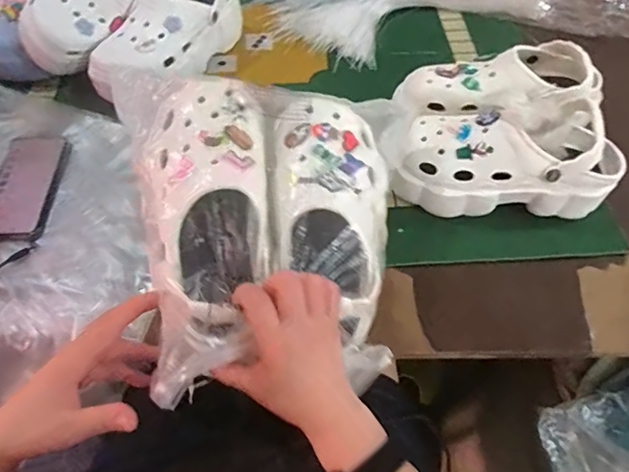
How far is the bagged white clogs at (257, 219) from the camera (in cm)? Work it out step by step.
Endpoints: (175, 76), (175, 407)
True size ≈ 31.5 cm
Size in pixels = 407 - 76 = 331 px
Focal length ≈ 490 px
Distance from the camera = focal length * true size / size in pixels = 490 * 31.5 / 331 = 46.6 cm
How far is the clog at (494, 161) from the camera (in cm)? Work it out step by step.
Endpoints: (392, 174), (625, 158)
True size ≈ 28.4 cm
Size in pixels = sqrt((625 - 392)^2 + (174 - 158)^2) = 234 px
Distance from the camera = focal length * true size / size in pixels = 490 * 28.4 / 234 = 59.5 cm
